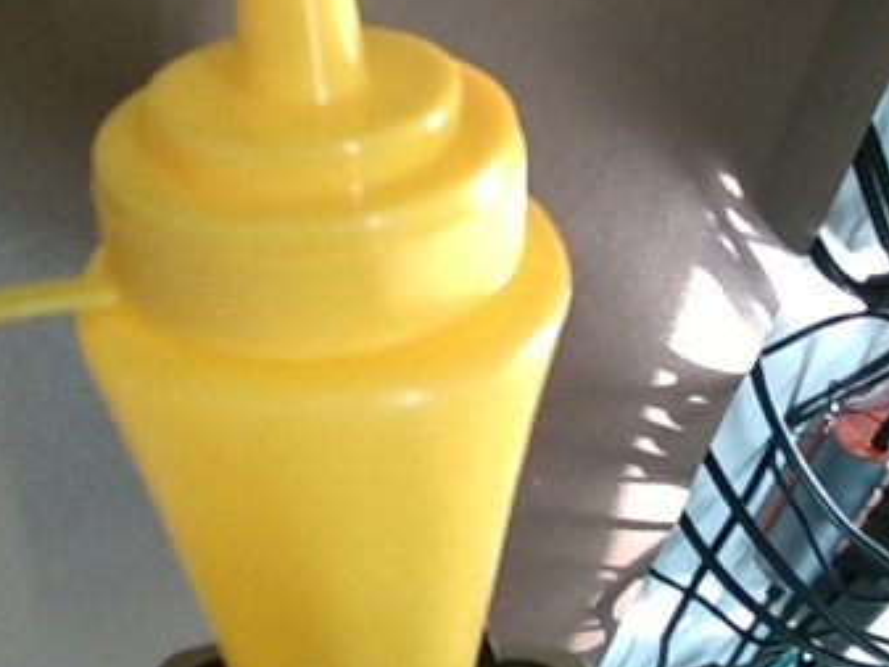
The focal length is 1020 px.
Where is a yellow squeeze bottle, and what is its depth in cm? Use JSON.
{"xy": [333, 264], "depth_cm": 9.2}
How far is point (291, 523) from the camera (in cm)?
10.1
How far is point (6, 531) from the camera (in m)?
0.238
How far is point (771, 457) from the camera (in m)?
0.441
